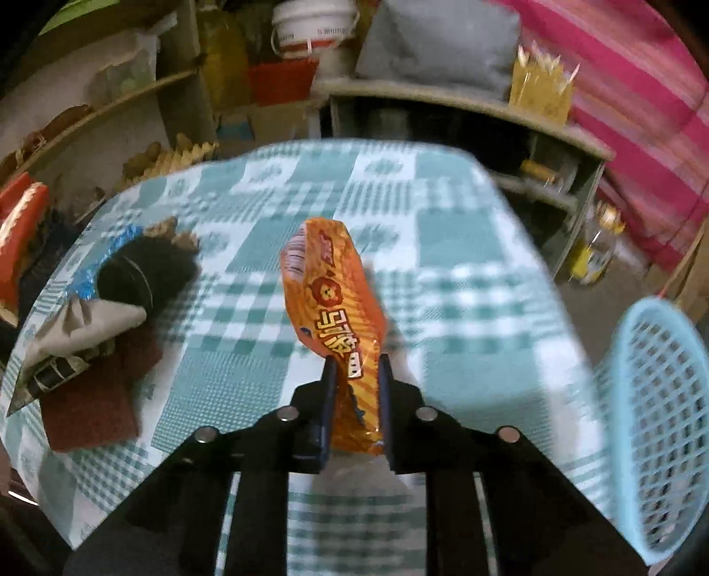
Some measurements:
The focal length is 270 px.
Of the spot at (143,187) and the spot at (370,506), the more remote from the camera is the spot at (143,187).
distance from the spot at (370,506) to the spot at (364,347) is roughly 8.1 centimetres
Comparing how far the spot at (364,347) and the spot at (239,315) are from the camera, the farther is the spot at (239,315).
The actual distance between the spot at (185,270) and the spot at (143,187) is close to 35.7 centimetres.
From the look of it, the spot at (185,270) is 19.6 centimetres from the camera.
Seen from the camera, of the spot at (181,173) and the spot at (340,476) the further one is the spot at (181,173).
